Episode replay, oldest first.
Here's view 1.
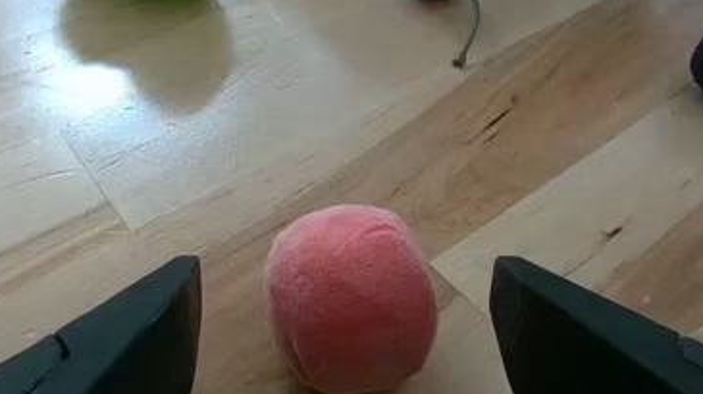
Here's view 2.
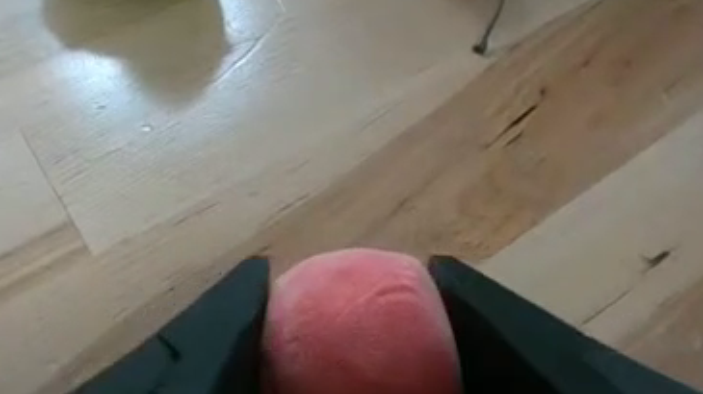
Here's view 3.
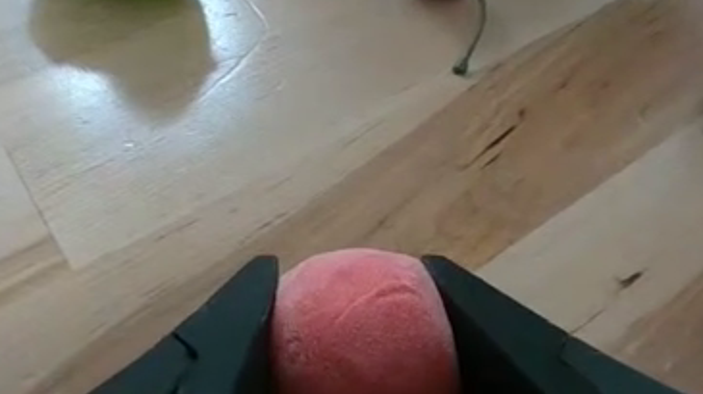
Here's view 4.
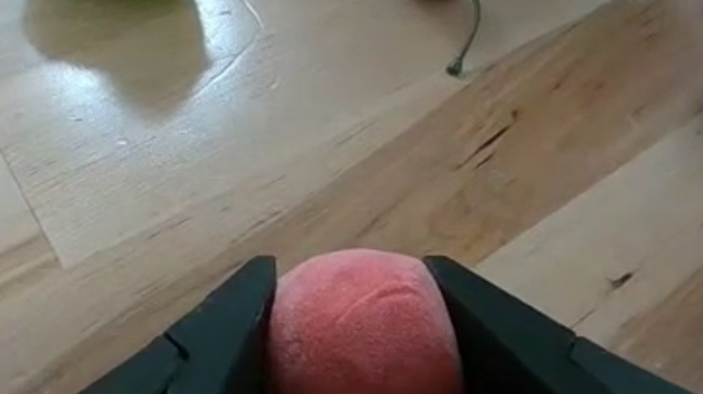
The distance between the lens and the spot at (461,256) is 12.7 cm.
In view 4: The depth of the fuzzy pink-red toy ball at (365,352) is 8.1 cm.
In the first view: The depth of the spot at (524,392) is 9.8 cm.
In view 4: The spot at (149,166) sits 13.6 cm from the camera.
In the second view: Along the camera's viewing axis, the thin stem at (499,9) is 17.3 cm out.
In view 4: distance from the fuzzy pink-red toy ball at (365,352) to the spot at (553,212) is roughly 7.2 cm
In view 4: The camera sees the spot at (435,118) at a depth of 15.3 cm.
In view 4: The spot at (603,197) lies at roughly 14.1 cm from the camera.
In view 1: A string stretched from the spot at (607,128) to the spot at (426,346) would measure 9.7 cm.
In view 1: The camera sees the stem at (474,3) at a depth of 20.0 cm.
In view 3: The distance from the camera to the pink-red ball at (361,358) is 7.9 cm.
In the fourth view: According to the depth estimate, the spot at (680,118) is 16.0 cm from the camera.
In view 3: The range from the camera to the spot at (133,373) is 6.4 cm.
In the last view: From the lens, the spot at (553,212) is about 13.7 cm away.
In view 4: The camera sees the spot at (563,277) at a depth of 12.7 cm.
